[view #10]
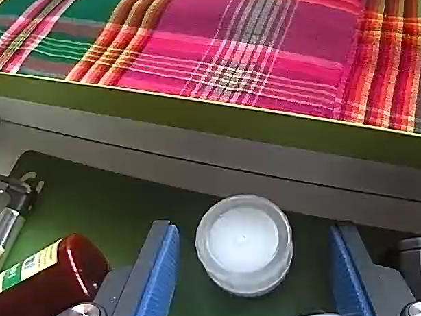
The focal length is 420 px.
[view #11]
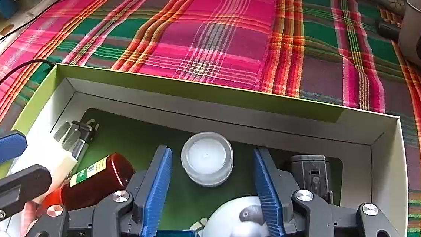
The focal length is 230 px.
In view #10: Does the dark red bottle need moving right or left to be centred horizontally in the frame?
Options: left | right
right
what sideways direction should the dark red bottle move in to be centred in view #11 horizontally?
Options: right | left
right
